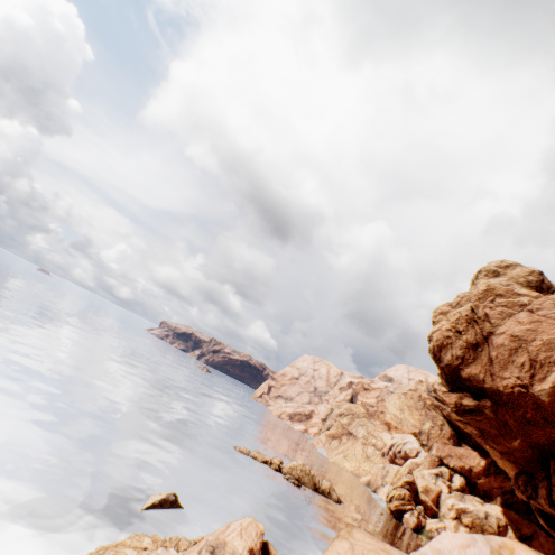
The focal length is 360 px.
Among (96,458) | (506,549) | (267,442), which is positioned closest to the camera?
(506,549)

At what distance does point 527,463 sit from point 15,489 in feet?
152

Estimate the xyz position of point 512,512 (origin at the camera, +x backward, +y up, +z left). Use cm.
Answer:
(-5855, -4080, -4051)

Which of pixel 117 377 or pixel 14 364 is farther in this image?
pixel 117 377

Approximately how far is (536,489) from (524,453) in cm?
408

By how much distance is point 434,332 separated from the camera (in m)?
44.0

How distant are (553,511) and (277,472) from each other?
3203 centimetres

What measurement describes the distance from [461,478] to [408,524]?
16.4 m

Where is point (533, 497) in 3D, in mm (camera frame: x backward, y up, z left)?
(-36466, -23655, -27303)

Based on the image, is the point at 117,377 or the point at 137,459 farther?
the point at 117,377

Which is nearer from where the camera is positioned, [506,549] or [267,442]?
[506,549]

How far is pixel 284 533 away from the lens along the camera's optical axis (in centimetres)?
3076

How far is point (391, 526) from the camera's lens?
5110cm

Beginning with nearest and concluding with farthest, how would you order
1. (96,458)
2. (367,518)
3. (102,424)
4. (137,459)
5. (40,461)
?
(40,461)
(96,458)
(137,459)
(102,424)
(367,518)

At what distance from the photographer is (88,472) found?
24938 millimetres

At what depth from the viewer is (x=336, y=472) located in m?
72.0

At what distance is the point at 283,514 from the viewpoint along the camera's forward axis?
35121mm

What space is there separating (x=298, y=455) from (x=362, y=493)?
13.7 meters

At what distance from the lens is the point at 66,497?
2095 cm

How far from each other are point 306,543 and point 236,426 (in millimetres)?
38659

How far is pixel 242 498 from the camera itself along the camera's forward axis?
34.1m

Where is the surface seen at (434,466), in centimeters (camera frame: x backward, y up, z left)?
(-6586, -3660, -3003)

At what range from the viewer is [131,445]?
110ft
